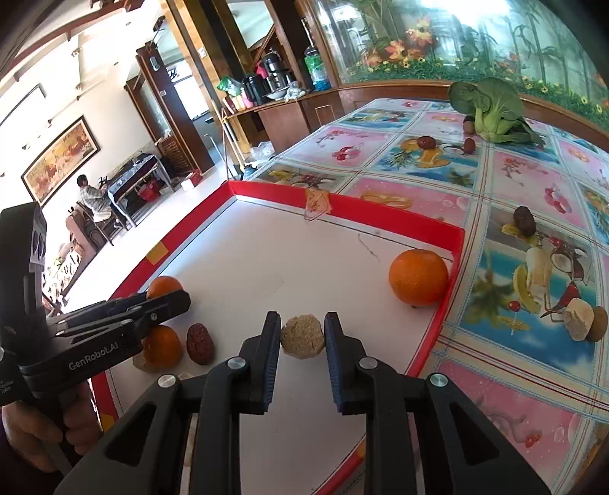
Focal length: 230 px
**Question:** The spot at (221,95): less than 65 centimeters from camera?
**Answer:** No.

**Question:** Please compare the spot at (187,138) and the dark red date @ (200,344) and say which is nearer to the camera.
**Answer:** The dark red date @ (200,344).

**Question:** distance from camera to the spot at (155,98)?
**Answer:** Estimated at 240 centimeters.

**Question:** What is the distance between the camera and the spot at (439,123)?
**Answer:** Roughly 31 centimeters from the viewpoint.

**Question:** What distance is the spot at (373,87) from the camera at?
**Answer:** The camera is 97 centimeters from the spot at (373,87).

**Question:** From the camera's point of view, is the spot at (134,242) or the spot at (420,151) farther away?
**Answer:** My answer is the spot at (134,242).

